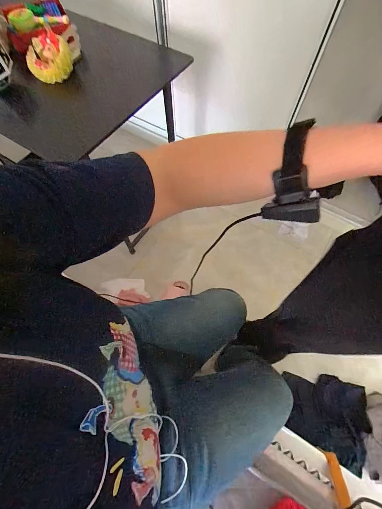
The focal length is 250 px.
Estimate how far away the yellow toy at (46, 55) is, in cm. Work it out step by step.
Opposite edges: (48, 27), (48, 84)
True span ≈ 16.3 cm
Span in the image = 84 − 27 = 57 px
Depth = focal length × true span ÷ span in the image = 250 × 16.3 ÷ 57 = 71.5 cm
